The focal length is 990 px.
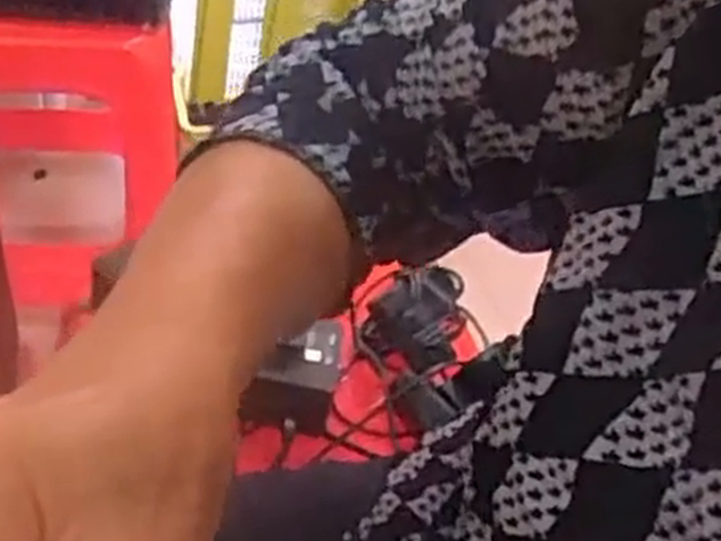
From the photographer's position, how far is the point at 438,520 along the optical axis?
1.186ft

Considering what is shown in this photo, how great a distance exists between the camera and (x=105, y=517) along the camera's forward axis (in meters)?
0.17

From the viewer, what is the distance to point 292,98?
32.9 cm

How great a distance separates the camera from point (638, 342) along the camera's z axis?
0.26 m

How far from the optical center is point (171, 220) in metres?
0.29

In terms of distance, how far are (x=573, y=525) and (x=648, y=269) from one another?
6.6 cm

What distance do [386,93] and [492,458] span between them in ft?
0.39

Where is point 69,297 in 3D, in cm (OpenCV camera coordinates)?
(-36.7, 3.4, 120.5)

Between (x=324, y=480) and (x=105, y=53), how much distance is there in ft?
2.21

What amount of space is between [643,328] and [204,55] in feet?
5.23

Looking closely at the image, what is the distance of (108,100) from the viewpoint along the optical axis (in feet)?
3.55

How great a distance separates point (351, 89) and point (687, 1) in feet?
0.37

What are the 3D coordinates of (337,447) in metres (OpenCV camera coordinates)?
(-0.019, 0.120, 0.682)

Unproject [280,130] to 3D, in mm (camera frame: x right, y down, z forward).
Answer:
(-27, -45, 320)

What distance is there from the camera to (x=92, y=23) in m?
1.04

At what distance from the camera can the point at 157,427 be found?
0.623ft

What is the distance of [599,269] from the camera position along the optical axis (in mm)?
269
